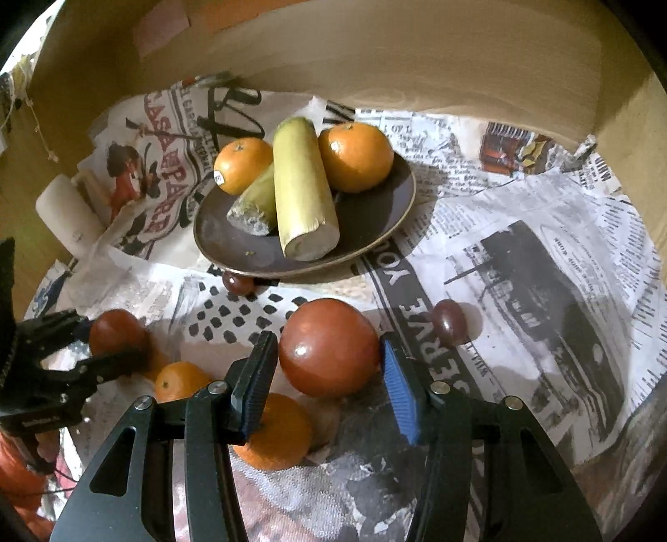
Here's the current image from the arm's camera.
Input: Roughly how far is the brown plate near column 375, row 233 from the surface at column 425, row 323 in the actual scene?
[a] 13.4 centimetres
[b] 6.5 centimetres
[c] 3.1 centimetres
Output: b
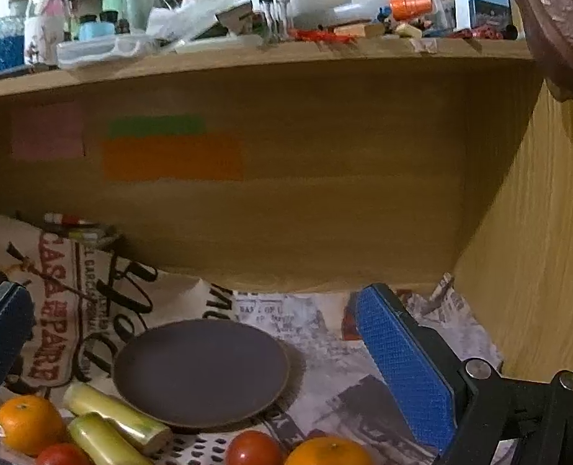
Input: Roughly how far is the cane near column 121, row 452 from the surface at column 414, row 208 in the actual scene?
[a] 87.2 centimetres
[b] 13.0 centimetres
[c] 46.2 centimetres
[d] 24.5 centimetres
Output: c
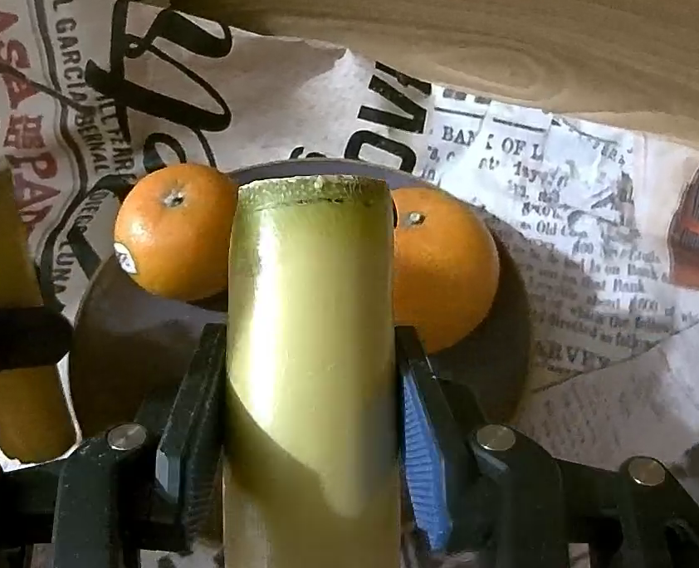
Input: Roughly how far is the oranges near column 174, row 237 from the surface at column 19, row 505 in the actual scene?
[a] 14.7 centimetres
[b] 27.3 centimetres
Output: a
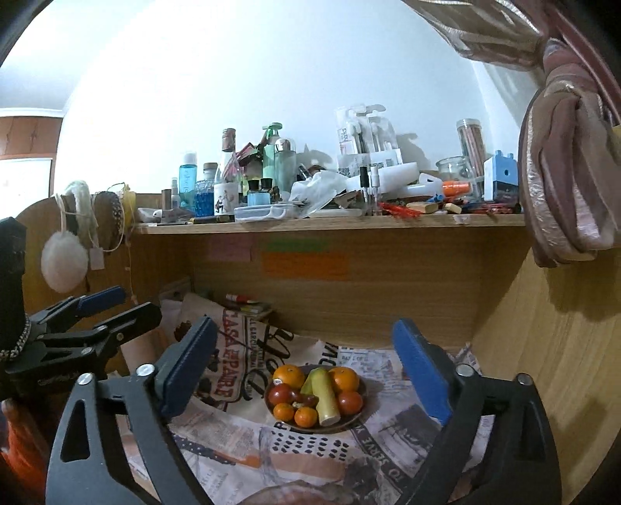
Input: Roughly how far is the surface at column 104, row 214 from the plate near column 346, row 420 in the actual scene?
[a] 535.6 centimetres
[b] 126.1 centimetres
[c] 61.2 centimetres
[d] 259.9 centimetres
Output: c
